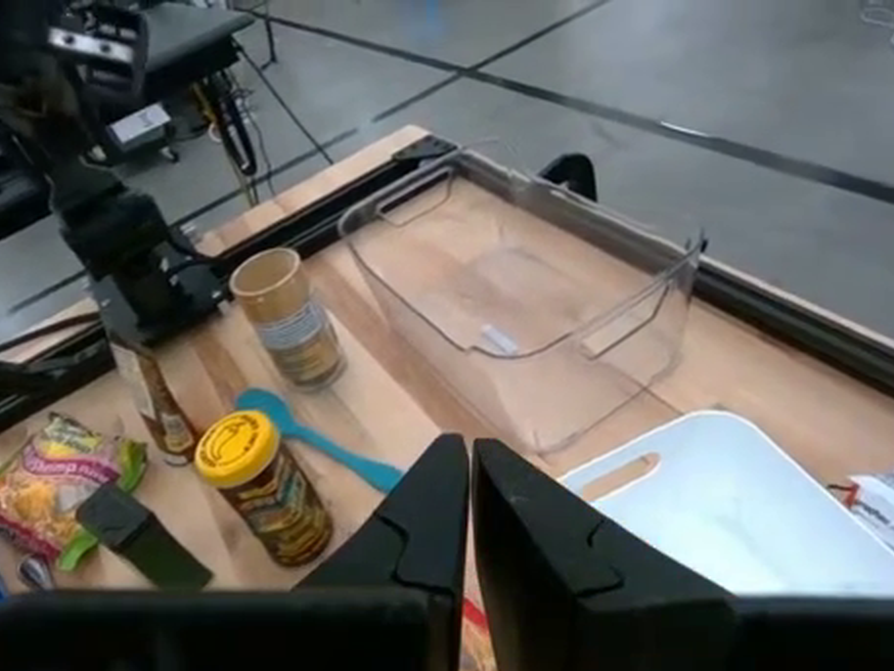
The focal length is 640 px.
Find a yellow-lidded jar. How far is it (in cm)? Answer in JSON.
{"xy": [243, 462], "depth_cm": 35.8}
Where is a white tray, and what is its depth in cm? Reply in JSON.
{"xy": [726, 507], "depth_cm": 35.9}
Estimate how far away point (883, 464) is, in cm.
36.8
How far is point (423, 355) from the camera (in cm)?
54.2
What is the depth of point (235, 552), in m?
0.45
